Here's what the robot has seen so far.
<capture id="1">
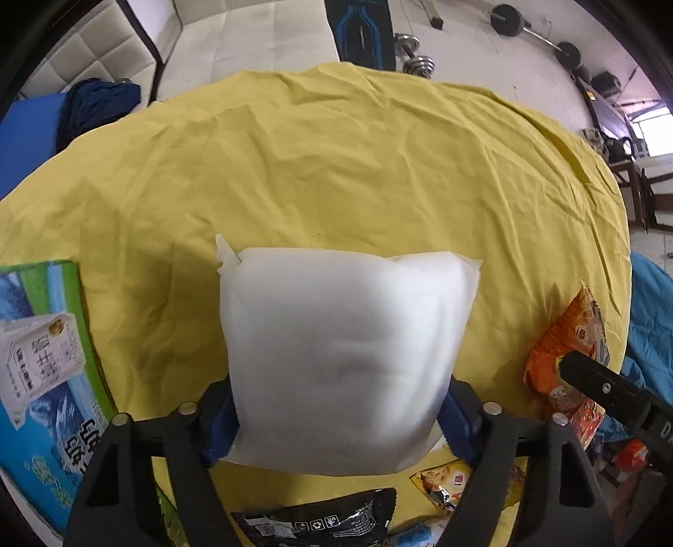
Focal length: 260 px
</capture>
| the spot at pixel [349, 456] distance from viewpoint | 79 millimetres |
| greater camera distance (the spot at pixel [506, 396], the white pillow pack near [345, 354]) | The spot at pixel [506, 396] |
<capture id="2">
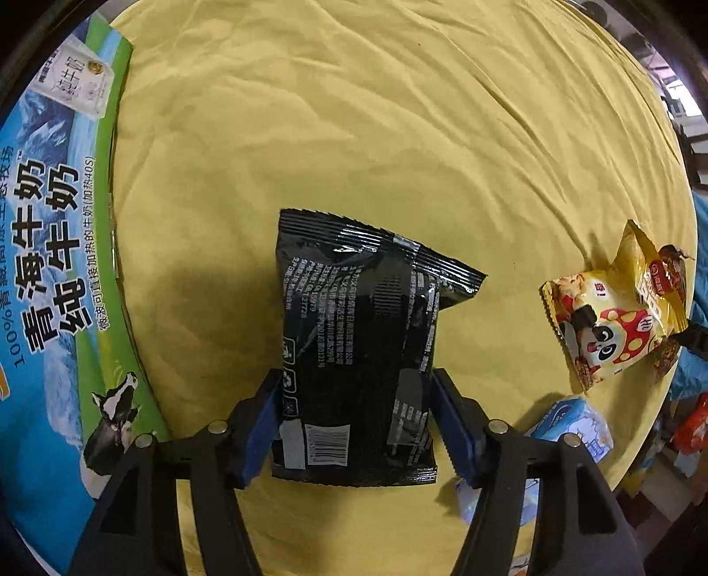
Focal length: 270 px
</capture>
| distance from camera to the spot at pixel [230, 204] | 126 millimetres |
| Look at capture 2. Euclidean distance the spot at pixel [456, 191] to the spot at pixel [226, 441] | 156 millimetres |
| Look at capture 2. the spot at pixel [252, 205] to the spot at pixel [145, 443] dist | 119 millimetres |
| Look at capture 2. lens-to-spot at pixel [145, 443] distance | 63 millimetres |
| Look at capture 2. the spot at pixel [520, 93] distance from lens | 125 millimetres |
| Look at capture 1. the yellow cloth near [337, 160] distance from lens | 95 millimetres |
